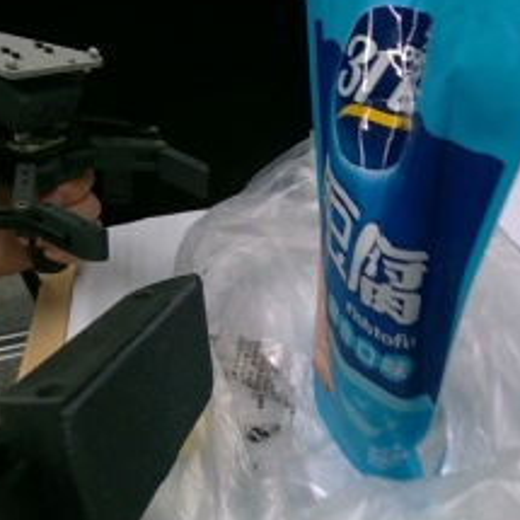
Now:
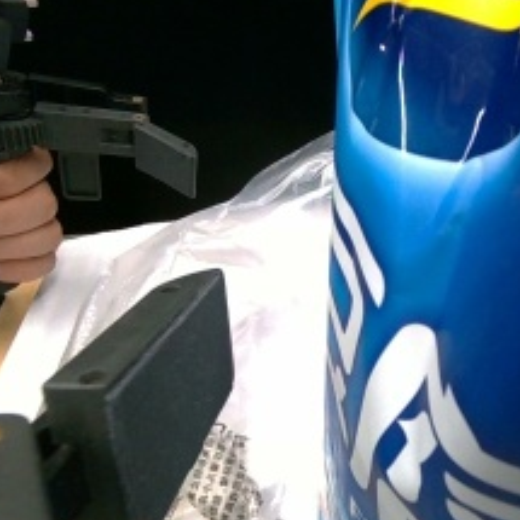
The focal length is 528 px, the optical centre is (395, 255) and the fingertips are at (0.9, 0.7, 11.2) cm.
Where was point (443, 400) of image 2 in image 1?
[382, 240]
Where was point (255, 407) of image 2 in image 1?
[265, 321]
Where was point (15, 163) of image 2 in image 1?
[76, 179]
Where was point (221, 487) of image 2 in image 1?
[252, 366]
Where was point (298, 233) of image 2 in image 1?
[283, 212]
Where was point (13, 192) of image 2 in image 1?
[76, 199]
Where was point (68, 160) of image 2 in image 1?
[109, 175]
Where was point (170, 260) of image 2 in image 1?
[212, 230]
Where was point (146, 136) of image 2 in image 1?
[169, 157]
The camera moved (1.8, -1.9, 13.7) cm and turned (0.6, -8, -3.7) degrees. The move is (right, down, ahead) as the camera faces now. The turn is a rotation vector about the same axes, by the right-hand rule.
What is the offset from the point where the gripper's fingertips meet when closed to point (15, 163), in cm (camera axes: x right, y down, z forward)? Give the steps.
Same point in image 1: (76, 179)
Lens distortion: small
Corrected for the turn = (76, 179) rotated by (-0.6, 8, 3.7) degrees = (175, 173)
Shift in x = 175 − 15 = 160 px
Pixels from centre = 175 − 395 = -220 px
Depth = (focal length × move right − pixels from centre × move ahead) / shift = (528 × 1.8 − (-220) × 13.7) / 160 = (950.4 − (-3014)) / 160 = 3964.4 / 160 = 24.8 cm
Right of the camera ≈ -18.1 cm
Down from the camera ≈ -4.4 cm
Offset = (right, down, depth) − fingertips = (-18.1, -4.4, 24.8) − (0.9, 0.7, 11.2) = (-19.0, -5.1, 13.6) cm
Between the fingers? no
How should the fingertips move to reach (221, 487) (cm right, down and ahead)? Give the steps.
Same point in image 1: (252, 366)
Lens distortion: small
Corrected for the turn = (252, 366) rotated by (-0.6, 8, 3.7) degrees = (322, 362)
Shift in y = 362 − 487 = -125 px
Pixels from centre = 362 − 255 = 107 px
Depth = (focal length × move down − pixels from centre × move ahead) / shift = (528 × (-1.9) − 107 × 13.7) / (-125) = (-1003.2 − 1465.9) / (-125) = -2469.1 / (-125) = 19.8 cm
Right of the camera = (x − centre x) × depth / focal length = (221 − 395) × 19.8 / 528 = -6.5 cm
Down from the camera = (y − centre y) × depth / focal length = (487 − 255) × 19.8 / 528 = 8.7 cm
Offset = (right, down, depth) − fingertips = (-6.5, 8.7, 19.8) − (0.9, 0.7, 11.2) = (-7.4, 8.0, 8.6) cm
Between the fingers? no
